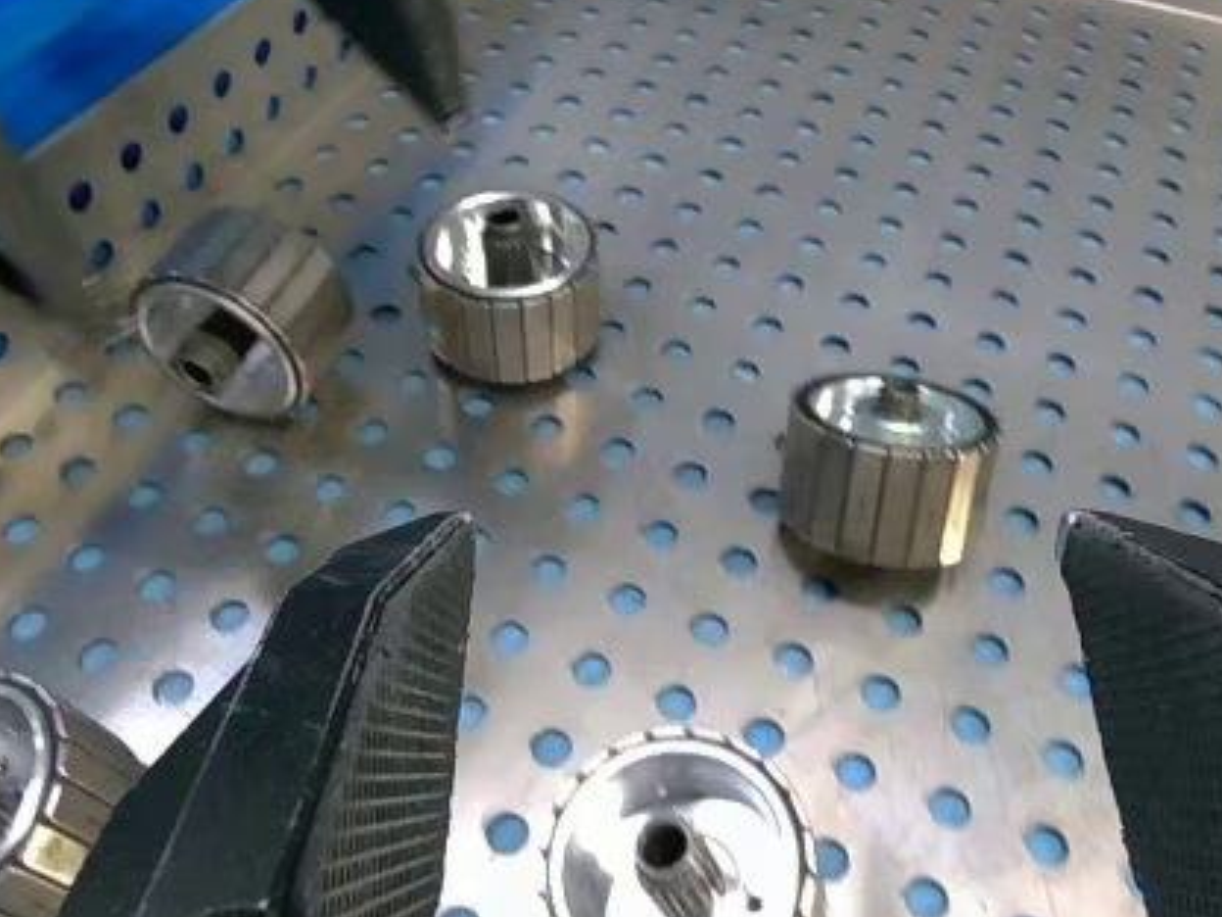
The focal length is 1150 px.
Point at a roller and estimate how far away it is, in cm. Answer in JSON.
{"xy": [677, 883], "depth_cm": 14.6}
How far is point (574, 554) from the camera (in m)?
0.21
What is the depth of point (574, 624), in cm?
20.5
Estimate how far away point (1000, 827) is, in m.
0.18
